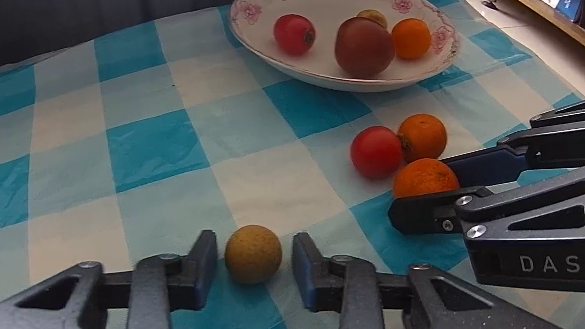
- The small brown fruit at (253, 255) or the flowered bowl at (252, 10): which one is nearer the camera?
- Pretty sure it's the small brown fruit.
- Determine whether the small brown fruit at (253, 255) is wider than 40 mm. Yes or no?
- no
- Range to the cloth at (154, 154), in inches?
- That's 8.1 in.
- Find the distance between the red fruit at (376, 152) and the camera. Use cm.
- Somewhere near 17.9 cm.
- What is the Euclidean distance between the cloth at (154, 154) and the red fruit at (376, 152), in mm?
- 123 mm
